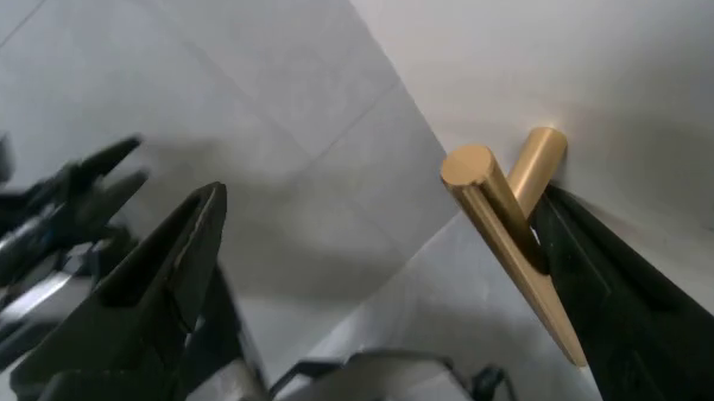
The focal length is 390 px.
**Question:** Estimate the distance from the camera to the spot at pixel (404, 103). A rough figure will do.
**Answer:** 0.65m.

**Question:** Guess how far the spot at pixel (532, 333) is from the lens. A rough figure will do.
**Answer:** 0.71m.

**Question:** Estimate the camera's range to the spot at pixel (340, 49). A rough figure will do.
**Answer:** 0.58m.

**Question:** How far into the scene is the spot at pixel (397, 106), counting from the camera? A rough figure will do.
**Answer:** 0.64m.

**Question:** How far does the spot at pixel (241, 156) sit from the spot at pixel (397, 106)? A rough figure will do.
**Answer:** 0.26m.

